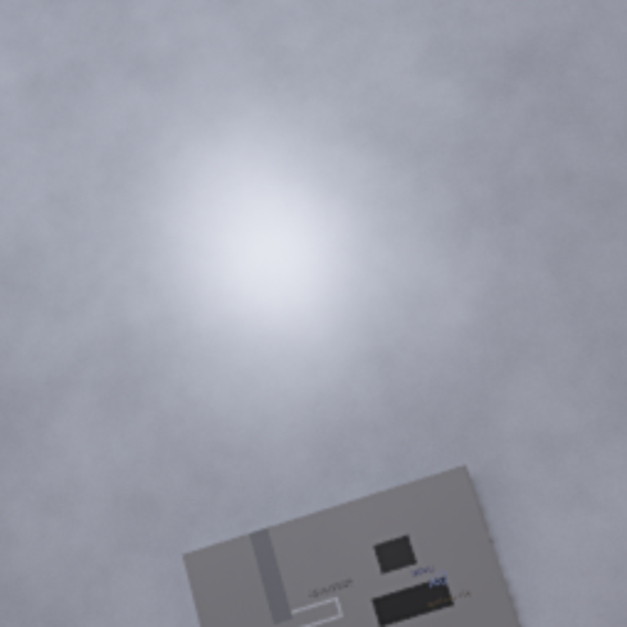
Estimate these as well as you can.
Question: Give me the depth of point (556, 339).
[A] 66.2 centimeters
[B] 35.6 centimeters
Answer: [B] 35.6 centimeters

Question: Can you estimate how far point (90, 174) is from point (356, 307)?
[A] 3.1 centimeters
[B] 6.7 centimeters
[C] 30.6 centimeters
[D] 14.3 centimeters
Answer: [D] 14.3 centimeters

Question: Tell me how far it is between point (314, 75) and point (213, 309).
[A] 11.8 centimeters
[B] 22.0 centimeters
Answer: [A] 11.8 centimeters

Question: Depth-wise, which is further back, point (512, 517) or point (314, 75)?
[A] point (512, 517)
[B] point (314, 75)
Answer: [B] point (314, 75)

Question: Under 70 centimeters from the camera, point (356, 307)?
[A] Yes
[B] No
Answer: [A] Yes

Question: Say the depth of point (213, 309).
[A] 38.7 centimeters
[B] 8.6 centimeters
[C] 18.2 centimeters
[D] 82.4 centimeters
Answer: [A] 38.7 centimeters

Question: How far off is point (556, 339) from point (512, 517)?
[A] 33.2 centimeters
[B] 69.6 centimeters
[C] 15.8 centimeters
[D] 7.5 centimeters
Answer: [D] 7.5 centimeters

